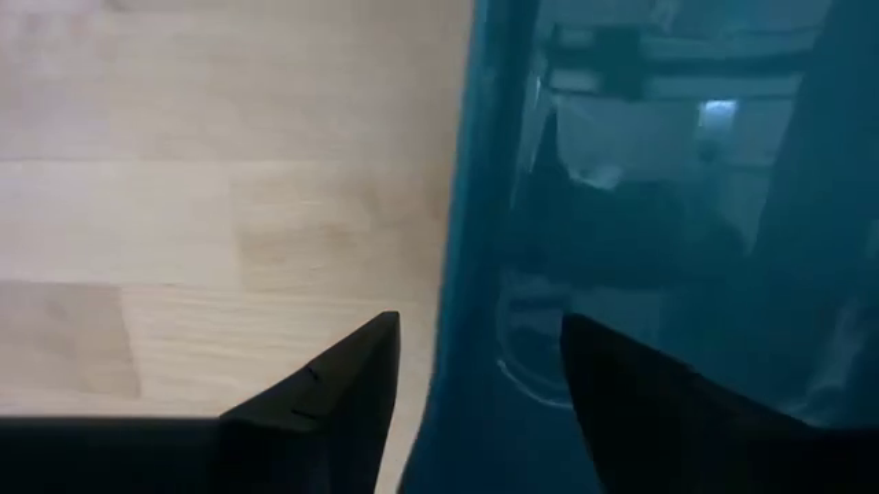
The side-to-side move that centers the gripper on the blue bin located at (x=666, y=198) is six centimetres to the right.
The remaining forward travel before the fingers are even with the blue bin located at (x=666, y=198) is four centimetres.
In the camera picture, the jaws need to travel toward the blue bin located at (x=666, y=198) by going up.
